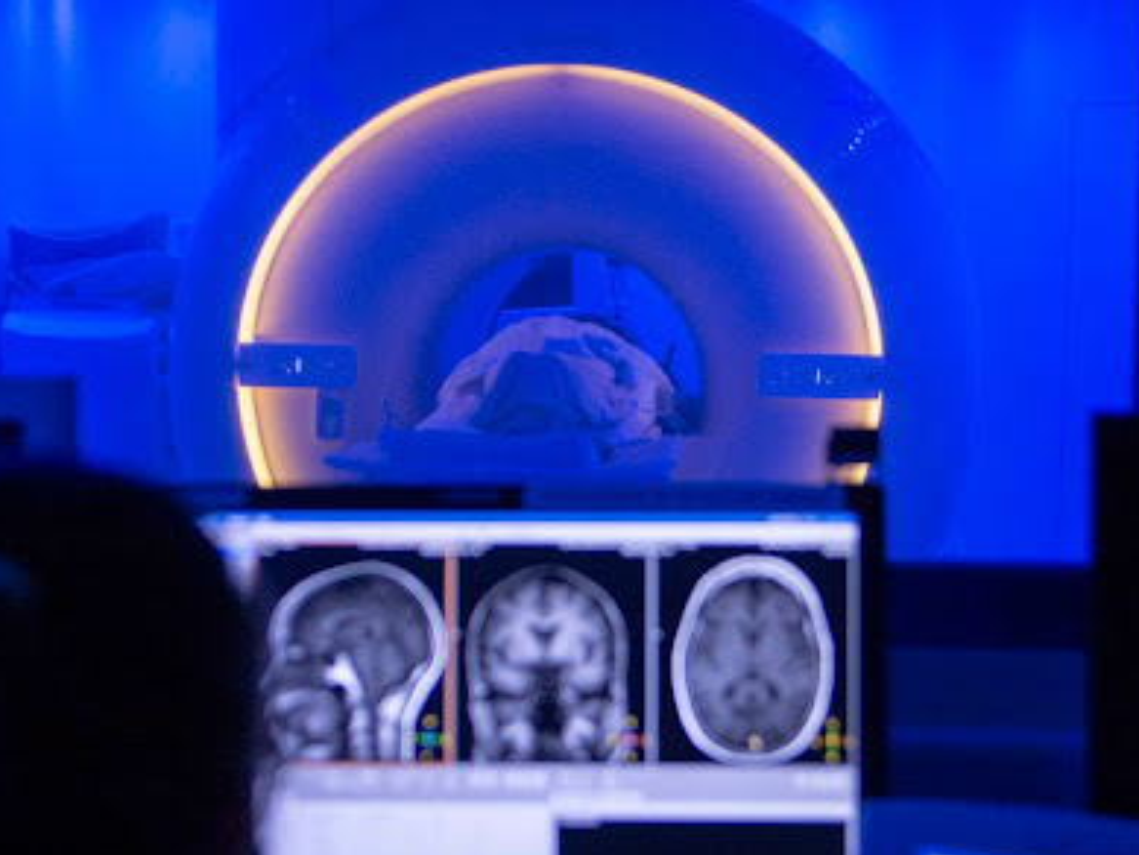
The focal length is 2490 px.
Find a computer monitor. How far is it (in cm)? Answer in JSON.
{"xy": [560, 745], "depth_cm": 192.3}
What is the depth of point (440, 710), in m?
1.928
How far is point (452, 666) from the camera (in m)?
1.933
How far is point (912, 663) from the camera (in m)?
2.229
